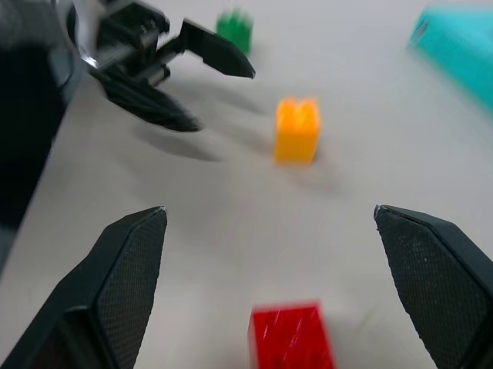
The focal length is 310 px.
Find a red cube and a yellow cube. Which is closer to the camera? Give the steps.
Red cube: pixel (291, 338), depth: about 11.6 cm
Yellow cube: pixel (297, 129), depth: about 21.4 cm
Comparison: 11.6 < 21.4
Closer to the camera: red cube
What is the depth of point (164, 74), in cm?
25.5
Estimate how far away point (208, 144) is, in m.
0.25
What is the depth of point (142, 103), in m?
0.20
